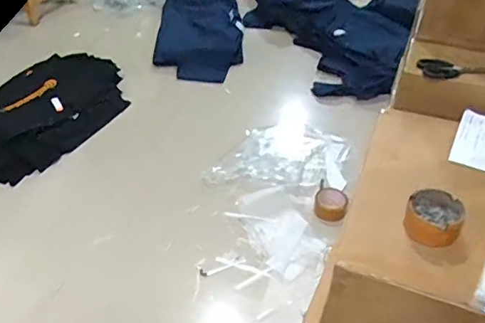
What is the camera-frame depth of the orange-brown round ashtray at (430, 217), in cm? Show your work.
Opposite edges: (404, 217), (465, 217)
True span parallel to the image plane ≈ 9.5 cm
Span in the image = 465 - 404 = 61 px
Focal length ≈ 500 px
Distance = focal length * true span / span in the image = 500 * 9.5 / 61 = 77.9 cm
